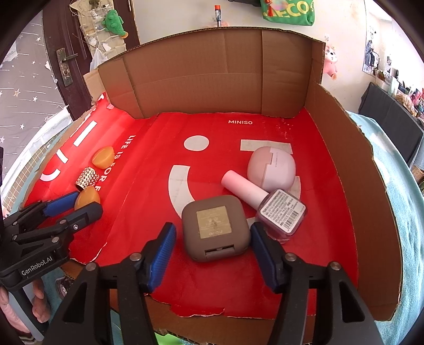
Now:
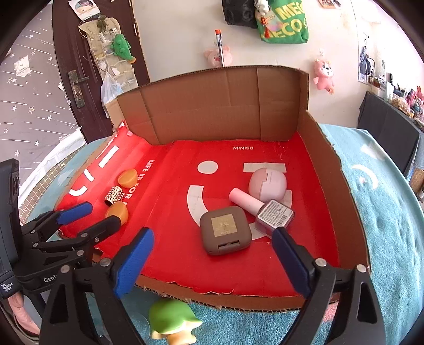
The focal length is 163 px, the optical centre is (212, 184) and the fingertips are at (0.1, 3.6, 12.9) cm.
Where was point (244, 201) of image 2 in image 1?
[241, 189]
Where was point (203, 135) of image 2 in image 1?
[193, 107]
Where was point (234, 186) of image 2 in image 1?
[228, 168]
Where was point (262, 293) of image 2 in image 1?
[261, 315]
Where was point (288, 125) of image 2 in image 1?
[295, 100]
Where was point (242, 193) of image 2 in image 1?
[238, 178]
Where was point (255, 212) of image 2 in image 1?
[257, 205]
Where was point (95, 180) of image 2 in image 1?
[68, 161]
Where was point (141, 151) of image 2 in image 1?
[121, 126]
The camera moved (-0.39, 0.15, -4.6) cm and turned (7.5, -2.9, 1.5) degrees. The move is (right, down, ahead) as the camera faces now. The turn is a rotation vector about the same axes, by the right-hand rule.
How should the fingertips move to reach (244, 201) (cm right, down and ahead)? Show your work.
Match in image 1: (241, 189)
Lens distortion: small
Without the rotation = (241, 189) rotated by (-7.5, 2.9, -1.5) degrees = (250, 210)
Disparity in y = 210 − 201 = 9 px, too small to triangulate
Depth ≈ 17.5 cm
Right of the camera = (x − centre x) × depth / focal length = (244 − 212) × 17.5 / 163 = 3.4 cm
Down from the camera = (y − centre y) × depth / focal length = (201 − 184) × 17.5 / 163 = 1.8 cm
Offset = (right, down, depth) − fingertips = (3.4, 1.8, 17.5) − (0.1, 3.6, 12.9) = (3.3, -1.8, 4.6) cm
Between the fingers? no
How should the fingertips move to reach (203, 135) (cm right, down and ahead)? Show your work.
Match in image 1: (193, 107)
Lens distortion: small
Without the rotation = (193, 107) rotated by (-7.5, 2.9, -1.5) degrees = (200, 132)
Disparity in x = 200 − 203 = -3 px, too small to triangulate
Depth ≈ 30.1 cm
Right of the camera ≈ -1.6 cm
Down from the camera ≈ -9.3 cm
Offset = (right, down, depth) − fingertips = (-1.6, -9.3, 30.1) − (0.1, 3.6, 12.9) = (-1.7, -12.9, 17.2) cm
Between the fingers? no
